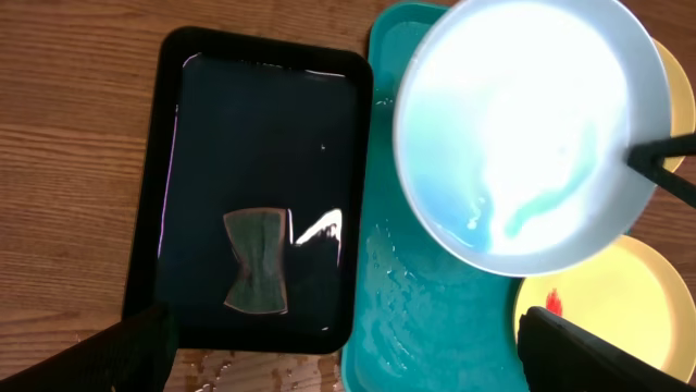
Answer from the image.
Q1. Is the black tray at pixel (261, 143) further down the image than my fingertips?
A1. no

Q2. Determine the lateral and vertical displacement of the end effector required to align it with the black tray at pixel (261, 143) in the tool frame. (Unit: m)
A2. left 0.084 meters / down 0.031 meters

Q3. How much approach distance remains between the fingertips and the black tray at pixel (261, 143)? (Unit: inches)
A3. 10.1 inches

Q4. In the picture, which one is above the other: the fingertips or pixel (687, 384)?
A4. the fingertips

